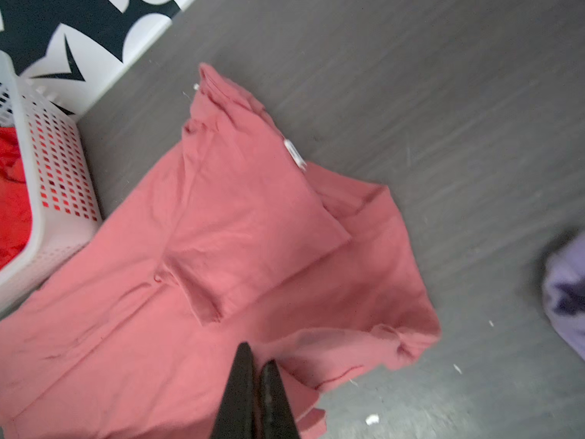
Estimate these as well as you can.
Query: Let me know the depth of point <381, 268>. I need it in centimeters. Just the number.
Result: 24.1
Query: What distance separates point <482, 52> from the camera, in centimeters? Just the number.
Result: 23.5
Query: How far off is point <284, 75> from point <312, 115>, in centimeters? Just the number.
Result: 5.7
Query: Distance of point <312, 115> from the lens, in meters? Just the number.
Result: 0.275
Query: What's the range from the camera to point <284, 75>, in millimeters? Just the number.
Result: 289
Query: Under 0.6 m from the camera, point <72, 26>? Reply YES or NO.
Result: YES
